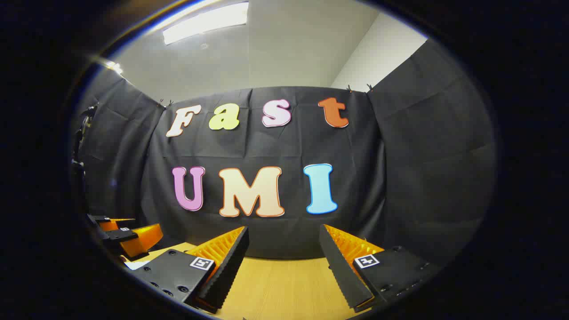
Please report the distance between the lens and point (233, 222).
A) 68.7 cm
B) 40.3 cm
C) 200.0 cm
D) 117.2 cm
A) 68.7 cm
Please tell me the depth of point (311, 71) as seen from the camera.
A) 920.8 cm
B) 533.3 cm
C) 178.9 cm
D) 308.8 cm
C) 178.9 cm
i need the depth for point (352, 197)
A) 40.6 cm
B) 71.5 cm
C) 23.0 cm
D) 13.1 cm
B) 71.5 cm
